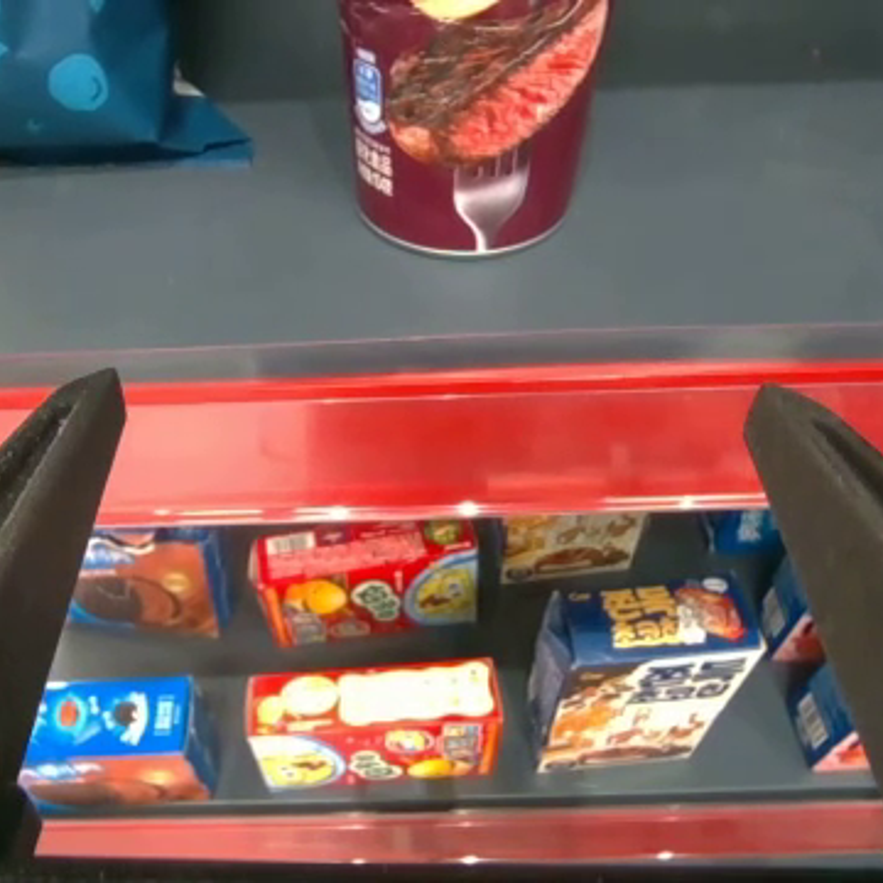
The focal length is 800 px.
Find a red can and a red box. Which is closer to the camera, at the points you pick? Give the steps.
Red can: pixel (472, 69), depth ≈ 18.6 cm
Red box: pixel (396, 722), depth ≈ 45.0 cm
Compare the depths: 18.6 < 45.0
Closer: red can
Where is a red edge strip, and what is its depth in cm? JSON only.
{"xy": [562, 437], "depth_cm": 20.6}
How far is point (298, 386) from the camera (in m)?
0.202
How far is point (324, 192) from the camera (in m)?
0.245
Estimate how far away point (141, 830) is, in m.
0.491
